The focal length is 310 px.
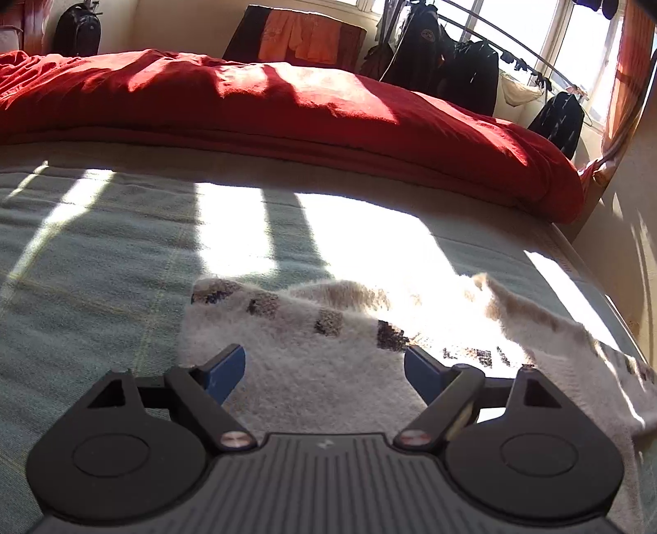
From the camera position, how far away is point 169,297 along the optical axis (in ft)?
0.76

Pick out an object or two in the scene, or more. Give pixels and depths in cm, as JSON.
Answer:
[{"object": "red duvet", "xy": [287, 110], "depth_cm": 44.9}]

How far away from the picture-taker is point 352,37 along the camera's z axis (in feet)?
3.95

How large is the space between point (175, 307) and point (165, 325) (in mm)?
20

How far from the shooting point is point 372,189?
474 mm

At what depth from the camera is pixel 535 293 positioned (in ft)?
1.24

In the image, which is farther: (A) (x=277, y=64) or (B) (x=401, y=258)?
(A) (x=277, y=64)

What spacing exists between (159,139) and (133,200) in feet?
0.63

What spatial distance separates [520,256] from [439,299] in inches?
11.78

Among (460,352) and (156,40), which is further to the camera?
(156,40)

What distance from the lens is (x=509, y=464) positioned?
0.150 ft

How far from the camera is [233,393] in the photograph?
0.16 m

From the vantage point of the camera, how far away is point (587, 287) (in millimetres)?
488

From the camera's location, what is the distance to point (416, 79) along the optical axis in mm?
1038

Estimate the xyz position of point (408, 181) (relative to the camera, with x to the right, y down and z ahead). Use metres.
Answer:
(0.155, -0.177, 0.539)

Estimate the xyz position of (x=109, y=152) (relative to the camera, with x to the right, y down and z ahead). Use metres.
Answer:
(-0.361, -0.207, 0.385)

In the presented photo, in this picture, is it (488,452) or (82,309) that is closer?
(488,452)

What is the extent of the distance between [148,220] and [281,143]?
0.27 metres
